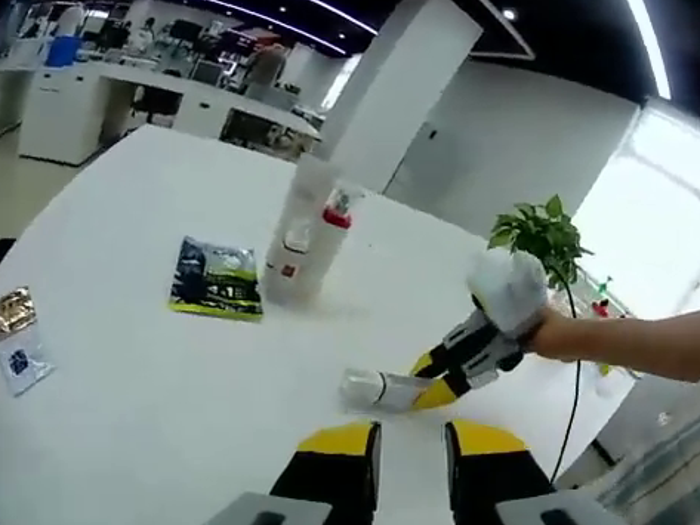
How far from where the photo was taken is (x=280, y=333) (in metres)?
0.357

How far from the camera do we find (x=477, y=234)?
110.54 inches

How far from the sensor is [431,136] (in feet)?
11.613

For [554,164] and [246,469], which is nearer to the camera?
[246,469]

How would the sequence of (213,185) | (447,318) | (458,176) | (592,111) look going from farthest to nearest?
(458,176), (592,111), (213,185), (447,318)

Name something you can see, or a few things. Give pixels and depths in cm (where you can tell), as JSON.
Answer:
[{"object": "green packet", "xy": [216, 277], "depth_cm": 38.3}, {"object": "white round table", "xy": [114, 392]}]

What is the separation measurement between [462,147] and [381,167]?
100.3 cm

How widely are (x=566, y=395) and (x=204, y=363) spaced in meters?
0.657

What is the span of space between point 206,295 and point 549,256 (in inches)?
39.34

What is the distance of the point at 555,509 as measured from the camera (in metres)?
0.043

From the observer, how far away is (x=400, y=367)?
393mm

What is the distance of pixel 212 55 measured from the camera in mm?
3484

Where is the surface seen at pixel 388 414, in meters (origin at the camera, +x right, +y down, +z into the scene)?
(0.037, 0.167, 0.313)

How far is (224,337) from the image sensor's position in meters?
0.312

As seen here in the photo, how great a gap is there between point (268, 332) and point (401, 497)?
0.749 ft

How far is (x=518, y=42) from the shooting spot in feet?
7.413

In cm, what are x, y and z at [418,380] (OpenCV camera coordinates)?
(7.2, 13.1, 32.1)

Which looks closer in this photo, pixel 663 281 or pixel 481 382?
pixel 481 382
